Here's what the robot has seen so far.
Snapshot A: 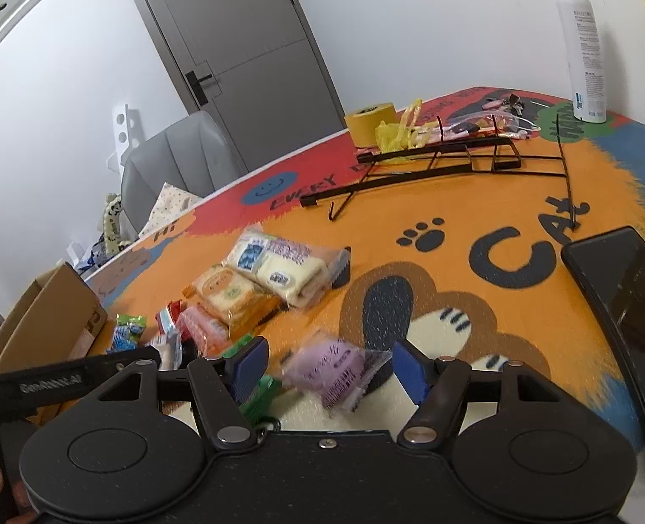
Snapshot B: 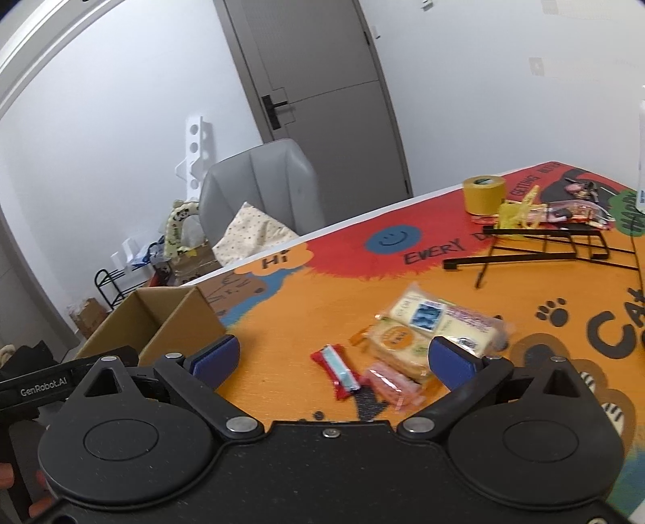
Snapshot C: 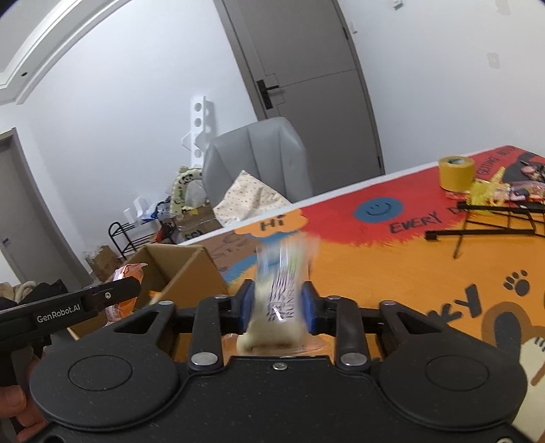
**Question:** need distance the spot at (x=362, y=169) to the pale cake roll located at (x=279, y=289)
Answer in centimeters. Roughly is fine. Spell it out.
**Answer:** two hundred ten centimetres

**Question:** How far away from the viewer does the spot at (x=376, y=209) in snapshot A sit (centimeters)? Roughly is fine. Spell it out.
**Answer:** thirty-two centimetres

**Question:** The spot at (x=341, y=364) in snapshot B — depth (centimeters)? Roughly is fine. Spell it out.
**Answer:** twenty-nine centimetres

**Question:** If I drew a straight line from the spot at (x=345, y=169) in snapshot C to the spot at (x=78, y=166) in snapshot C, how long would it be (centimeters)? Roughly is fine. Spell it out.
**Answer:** two hundred fifty-two centimetres

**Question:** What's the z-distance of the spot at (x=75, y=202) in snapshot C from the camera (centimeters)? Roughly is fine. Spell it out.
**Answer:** two hundred four centimetres

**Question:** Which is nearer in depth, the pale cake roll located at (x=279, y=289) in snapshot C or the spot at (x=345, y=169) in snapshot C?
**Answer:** the pale cake roll located at (x=279, y=289) in snapshot C

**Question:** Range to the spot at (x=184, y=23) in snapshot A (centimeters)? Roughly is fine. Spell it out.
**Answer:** one hundred thirty-six centimetres

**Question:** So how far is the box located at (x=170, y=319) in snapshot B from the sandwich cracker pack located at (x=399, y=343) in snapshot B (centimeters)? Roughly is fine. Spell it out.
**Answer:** twenty-four centimetres

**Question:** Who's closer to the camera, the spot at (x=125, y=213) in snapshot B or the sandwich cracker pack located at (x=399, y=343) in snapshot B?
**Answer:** the sandwich cracker pack located at (x=399, y=343) in snapshot B

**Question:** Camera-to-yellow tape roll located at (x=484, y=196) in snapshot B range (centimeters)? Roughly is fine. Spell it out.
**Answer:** forty-six centimetres

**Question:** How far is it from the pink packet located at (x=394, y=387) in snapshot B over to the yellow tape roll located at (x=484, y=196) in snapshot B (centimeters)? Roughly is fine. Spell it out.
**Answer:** thirty-seven centimetres

